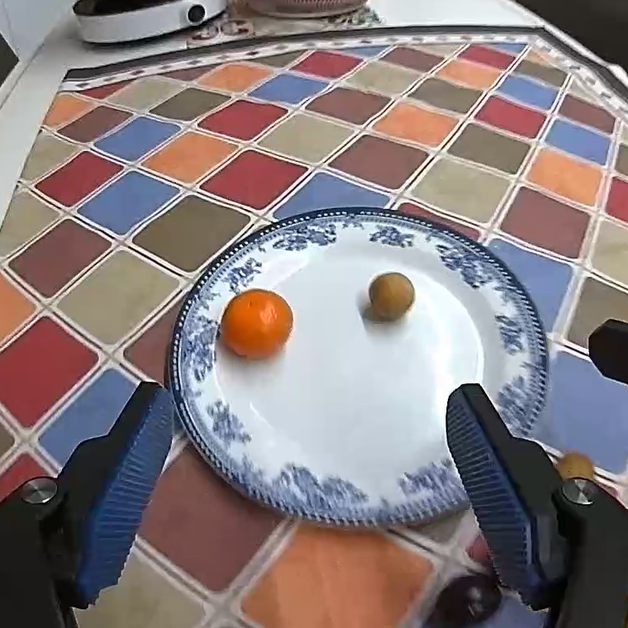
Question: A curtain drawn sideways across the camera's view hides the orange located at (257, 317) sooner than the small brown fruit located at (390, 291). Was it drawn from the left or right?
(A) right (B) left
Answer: B

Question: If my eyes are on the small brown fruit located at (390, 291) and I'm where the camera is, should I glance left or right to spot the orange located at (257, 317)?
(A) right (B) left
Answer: B

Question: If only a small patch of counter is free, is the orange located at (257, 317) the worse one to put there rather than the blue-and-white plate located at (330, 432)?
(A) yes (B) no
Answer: B

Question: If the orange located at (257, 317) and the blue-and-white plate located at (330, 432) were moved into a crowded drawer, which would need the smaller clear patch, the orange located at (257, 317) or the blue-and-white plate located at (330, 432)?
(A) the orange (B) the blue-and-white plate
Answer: A

